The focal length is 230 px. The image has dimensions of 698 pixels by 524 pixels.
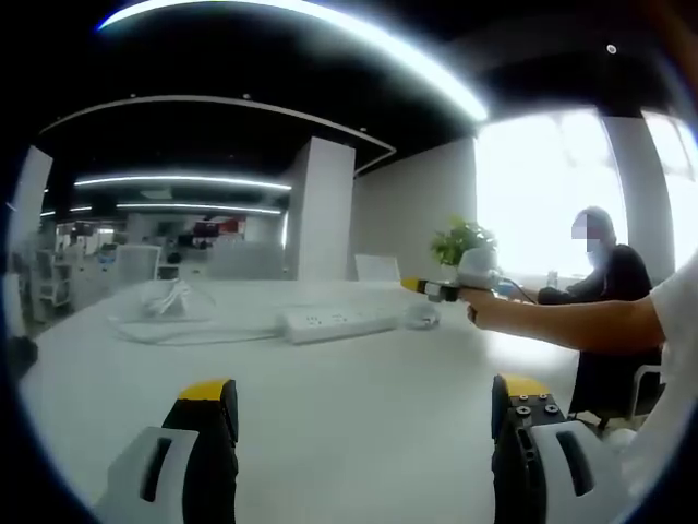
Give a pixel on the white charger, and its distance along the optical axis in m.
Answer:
[420,317], 0.464 m

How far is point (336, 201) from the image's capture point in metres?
3.04

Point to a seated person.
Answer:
(605, 273)

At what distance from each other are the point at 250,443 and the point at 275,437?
1.9 cm

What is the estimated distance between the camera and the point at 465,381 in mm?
212

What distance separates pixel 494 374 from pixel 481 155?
7.567ft

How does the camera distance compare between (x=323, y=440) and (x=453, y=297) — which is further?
(x=453, y=297)

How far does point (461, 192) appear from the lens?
79.67 inches

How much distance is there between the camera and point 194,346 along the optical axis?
0.741 feet

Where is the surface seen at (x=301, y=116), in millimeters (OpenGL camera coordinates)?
(-673, 1800, -2263)

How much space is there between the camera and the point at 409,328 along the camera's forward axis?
16.16 inches

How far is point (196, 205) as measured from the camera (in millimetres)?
3379

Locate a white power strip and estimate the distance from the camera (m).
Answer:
(338,322), 0.334 m

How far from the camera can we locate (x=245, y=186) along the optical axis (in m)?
3.71

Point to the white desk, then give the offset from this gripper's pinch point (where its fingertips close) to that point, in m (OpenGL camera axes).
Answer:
(360, 426), offset (0.004, -0.068, -0.020)

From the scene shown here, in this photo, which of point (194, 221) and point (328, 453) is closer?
point (328, 453)

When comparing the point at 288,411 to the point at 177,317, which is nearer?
the point at 288,411

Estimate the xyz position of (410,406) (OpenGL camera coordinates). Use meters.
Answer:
(0.046, -0.120, -0.173)

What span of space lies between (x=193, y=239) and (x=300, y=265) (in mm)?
2305

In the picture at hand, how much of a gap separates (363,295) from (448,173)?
2030 mm

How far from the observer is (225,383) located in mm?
88
